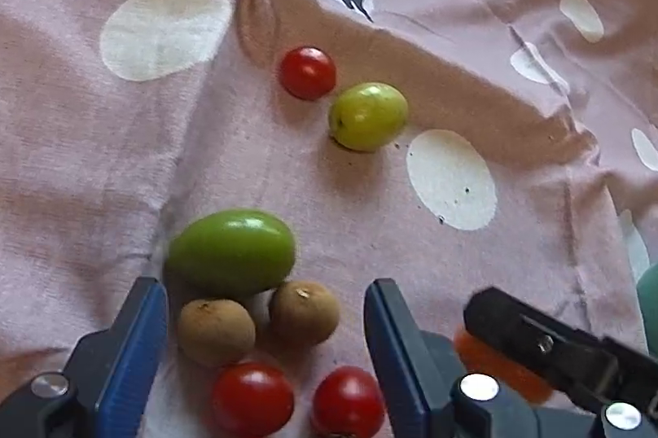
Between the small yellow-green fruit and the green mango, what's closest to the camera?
the green mango
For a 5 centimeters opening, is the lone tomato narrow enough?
yes
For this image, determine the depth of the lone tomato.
25.7 centimeters
